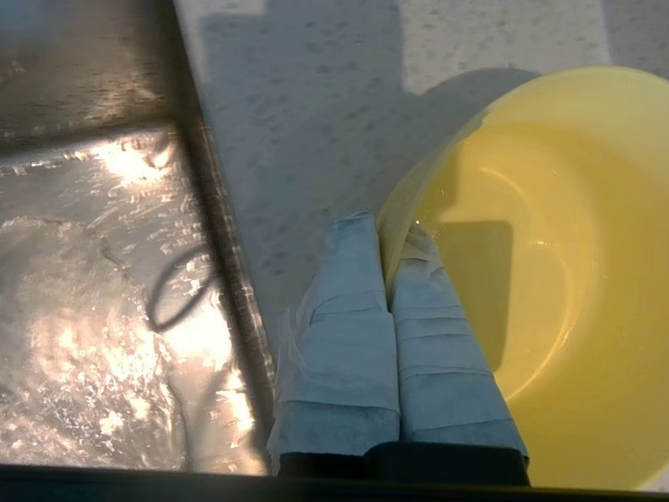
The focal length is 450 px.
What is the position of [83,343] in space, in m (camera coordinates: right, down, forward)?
(-0.200, 0.073, 0.355)

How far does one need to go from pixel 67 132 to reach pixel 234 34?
240 mm

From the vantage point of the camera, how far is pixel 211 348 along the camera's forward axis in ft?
1.22

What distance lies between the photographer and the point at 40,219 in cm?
34.6

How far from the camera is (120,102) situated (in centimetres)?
29.8

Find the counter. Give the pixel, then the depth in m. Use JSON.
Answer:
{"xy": [306, 104], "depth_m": 0.160}

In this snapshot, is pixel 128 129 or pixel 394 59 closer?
pixel 394 59

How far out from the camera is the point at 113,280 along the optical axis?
35.8 centimetres

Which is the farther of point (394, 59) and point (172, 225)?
point (172, 225)

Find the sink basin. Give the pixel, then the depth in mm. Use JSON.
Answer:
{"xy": [62, 245], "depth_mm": 350}

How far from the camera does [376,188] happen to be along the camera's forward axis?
16.6cm

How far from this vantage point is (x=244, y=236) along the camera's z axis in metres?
0.16

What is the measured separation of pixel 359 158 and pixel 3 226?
0.32 m

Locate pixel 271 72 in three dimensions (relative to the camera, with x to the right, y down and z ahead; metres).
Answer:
(-0.022, -0.062, 0.157)

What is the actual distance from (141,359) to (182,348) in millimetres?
34

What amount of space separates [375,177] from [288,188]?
1.27 inches

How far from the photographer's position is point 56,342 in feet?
1.15

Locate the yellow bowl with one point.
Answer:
(619,279)

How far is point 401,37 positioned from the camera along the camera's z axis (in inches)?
6.52
